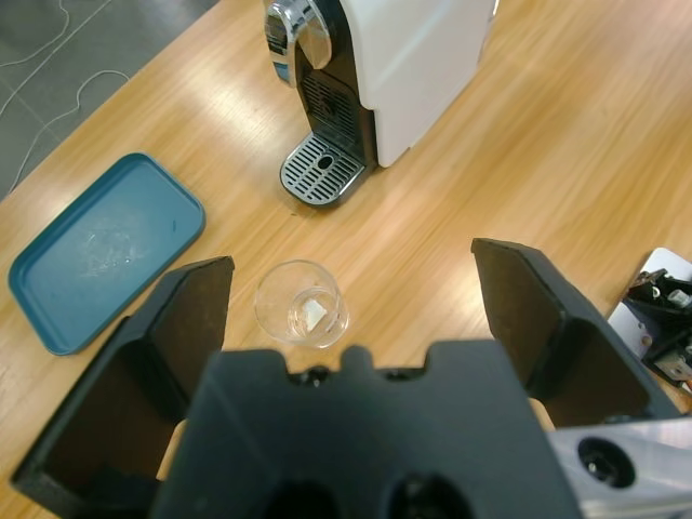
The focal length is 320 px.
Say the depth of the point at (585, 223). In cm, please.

33.6

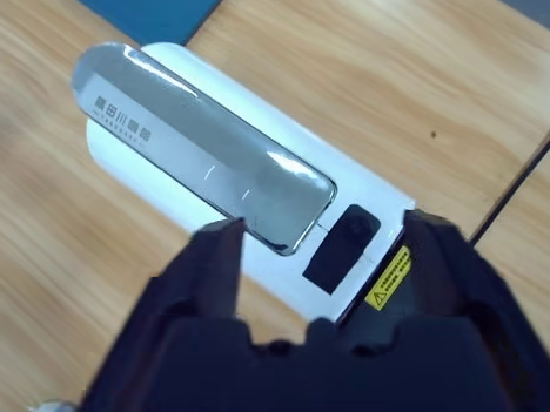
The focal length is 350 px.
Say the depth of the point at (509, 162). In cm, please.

37.4

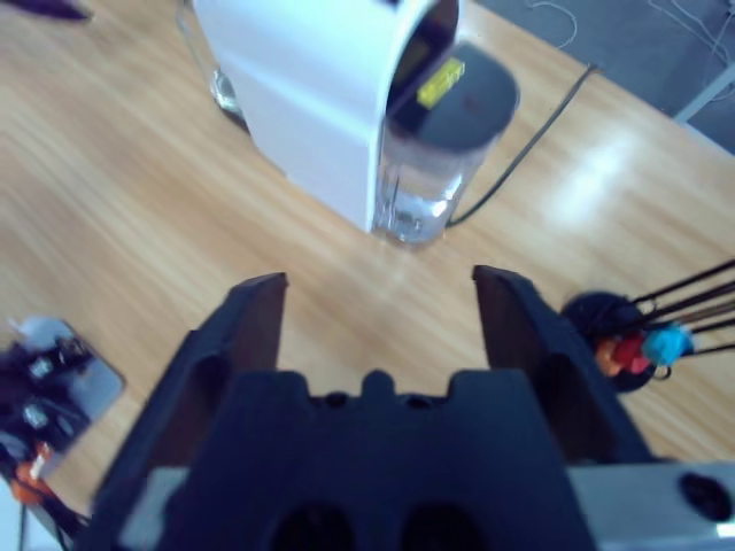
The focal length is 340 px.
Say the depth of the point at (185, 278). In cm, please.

36.4

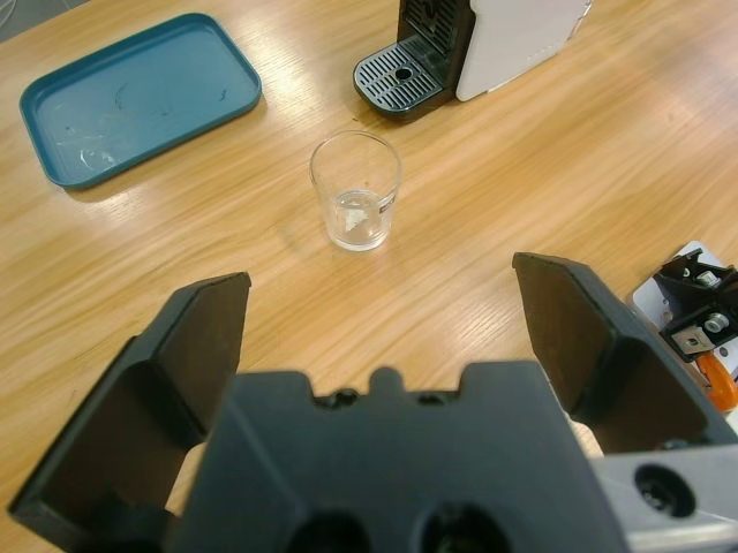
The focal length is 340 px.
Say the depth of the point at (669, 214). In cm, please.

36.6

